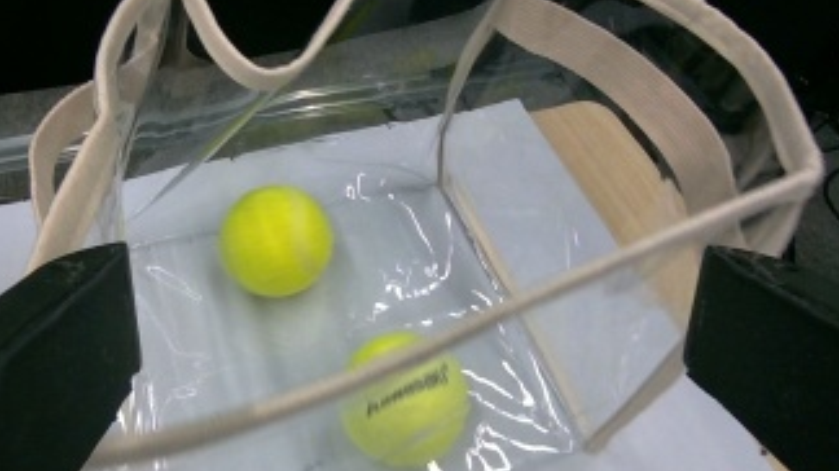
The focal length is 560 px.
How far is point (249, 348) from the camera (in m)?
0.336
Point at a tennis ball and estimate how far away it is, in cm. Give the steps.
Pixel: (275, 239)
Endpoints: (221, 241), (332, 241)
Span in pixels = 332 - 221 = 111 px
Real span ~ 6.8 cm
Distance from the camera = focal length * real span / span in pixels = 560 * 6.8 / 111 = 34.3 cm
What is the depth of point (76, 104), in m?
0.201
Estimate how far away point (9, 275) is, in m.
0.348
